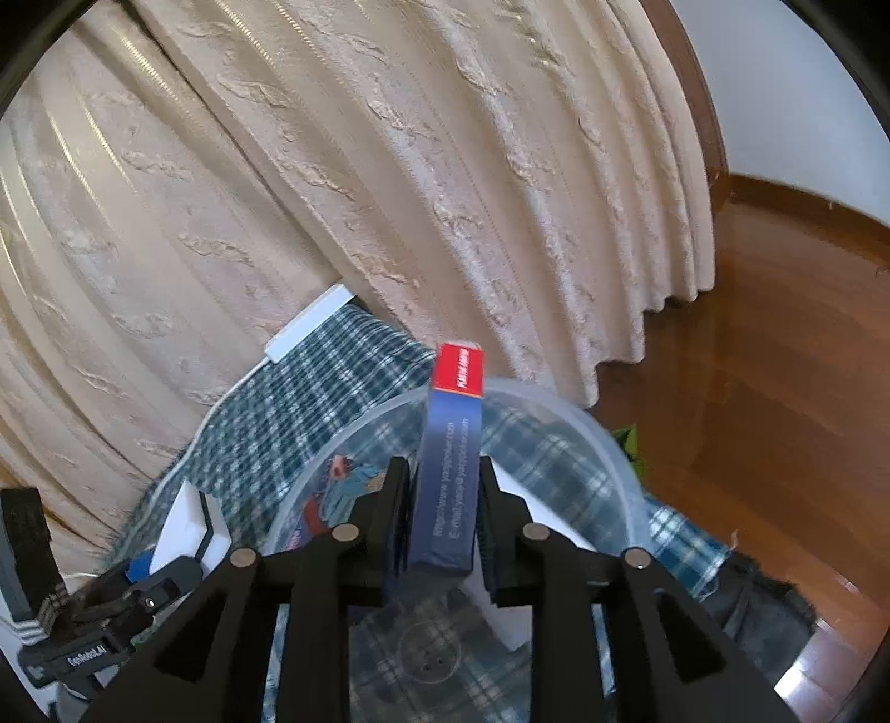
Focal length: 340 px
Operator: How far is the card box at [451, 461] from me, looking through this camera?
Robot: Depth: 4.0 in.
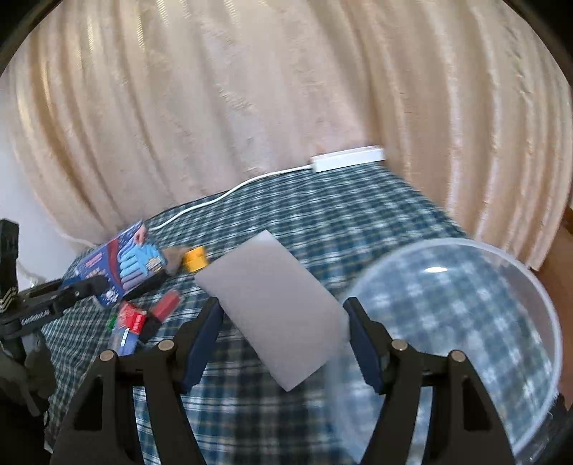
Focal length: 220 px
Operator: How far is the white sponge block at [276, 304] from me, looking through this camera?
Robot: Depth: 4.2 in.
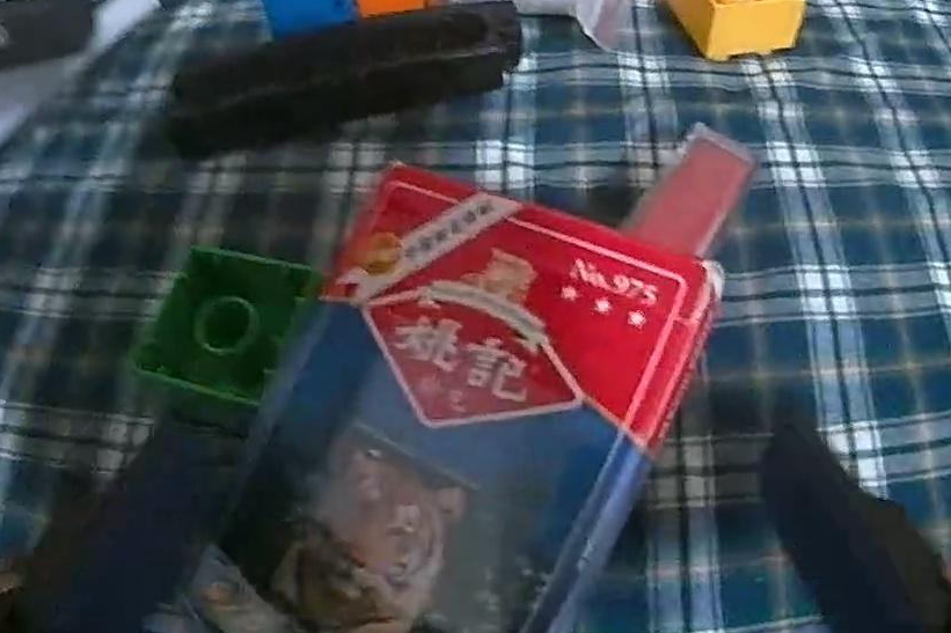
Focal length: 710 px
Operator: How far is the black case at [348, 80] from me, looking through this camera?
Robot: Depth: 7.2 in.
